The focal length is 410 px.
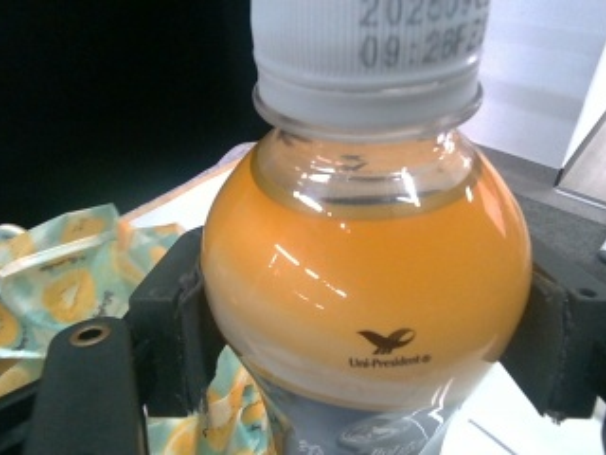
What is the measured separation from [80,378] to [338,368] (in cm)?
3.6

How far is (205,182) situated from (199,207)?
0.053m

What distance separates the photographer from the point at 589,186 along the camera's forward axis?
59.42 inches

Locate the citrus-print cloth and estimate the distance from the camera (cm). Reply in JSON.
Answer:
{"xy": [21, 285], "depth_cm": 28.5}

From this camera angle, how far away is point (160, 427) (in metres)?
0.225

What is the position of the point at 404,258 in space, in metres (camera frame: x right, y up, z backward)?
(0.015, -0.005, -0.060)

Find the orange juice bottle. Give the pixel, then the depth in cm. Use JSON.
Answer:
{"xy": [368, 285], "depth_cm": 6.0}

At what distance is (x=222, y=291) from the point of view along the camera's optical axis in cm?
7.1

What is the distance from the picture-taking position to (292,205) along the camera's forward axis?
65 millimetres

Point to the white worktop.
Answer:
(201,203)

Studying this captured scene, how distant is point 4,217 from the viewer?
3.703ft

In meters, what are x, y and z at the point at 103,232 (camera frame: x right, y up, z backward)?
(-0.143, -0.003, -0.299)

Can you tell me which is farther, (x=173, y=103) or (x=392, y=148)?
(x=173, y=103)

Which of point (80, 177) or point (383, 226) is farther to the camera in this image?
point (80, 177)

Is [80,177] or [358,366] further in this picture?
[80,177]

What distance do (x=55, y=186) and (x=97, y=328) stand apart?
51.02 inches

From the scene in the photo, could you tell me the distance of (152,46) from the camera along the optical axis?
1.166 meters

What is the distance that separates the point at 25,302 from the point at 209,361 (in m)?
0.263

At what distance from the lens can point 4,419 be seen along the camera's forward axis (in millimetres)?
64

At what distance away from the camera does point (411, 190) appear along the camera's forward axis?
0.203 ft
